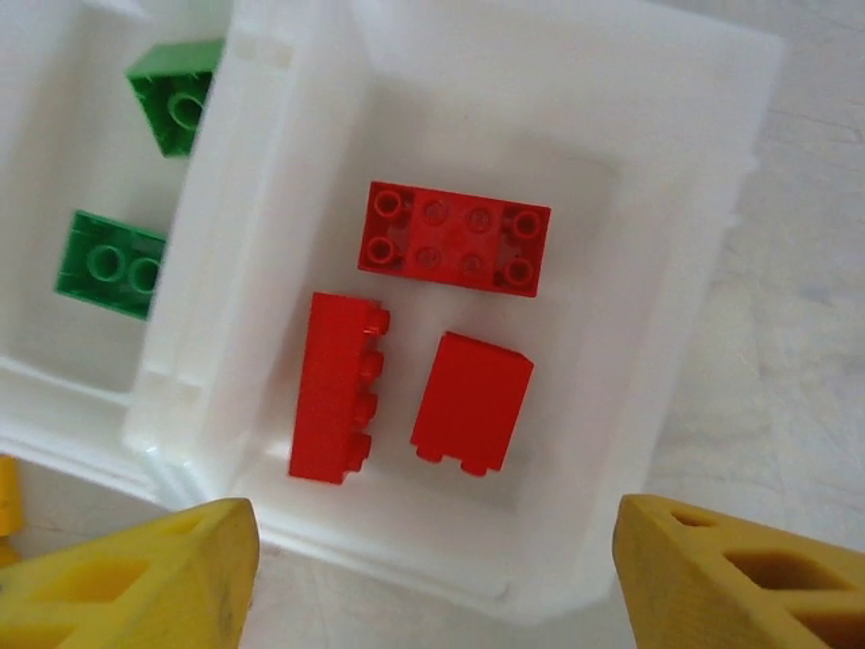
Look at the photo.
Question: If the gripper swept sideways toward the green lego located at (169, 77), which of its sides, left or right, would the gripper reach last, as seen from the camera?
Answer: left

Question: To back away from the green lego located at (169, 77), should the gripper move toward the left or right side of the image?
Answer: right

